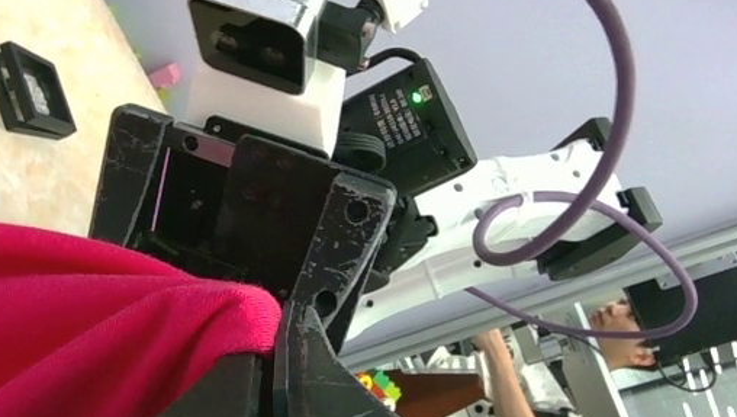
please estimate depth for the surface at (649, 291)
1.062 m
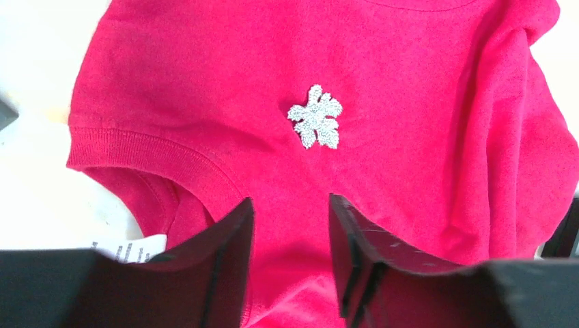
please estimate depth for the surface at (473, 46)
0.209 m
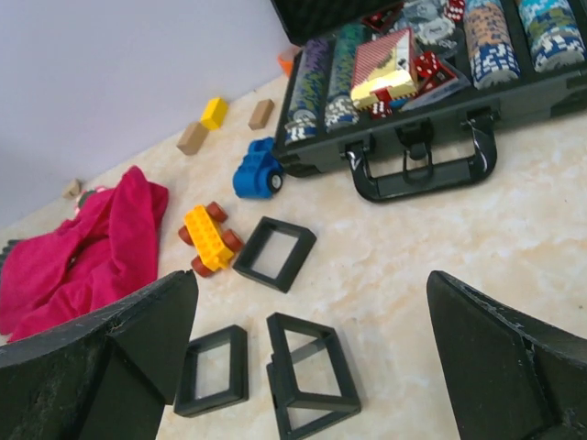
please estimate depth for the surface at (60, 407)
0.073 m
